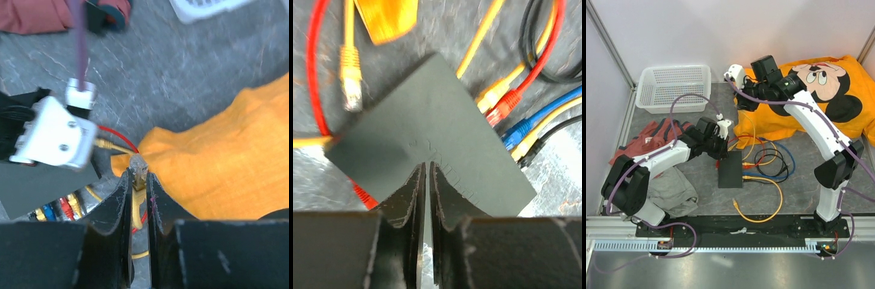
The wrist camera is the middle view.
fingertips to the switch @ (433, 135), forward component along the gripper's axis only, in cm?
Roughly 3.8 centimeters ahead of the tips.

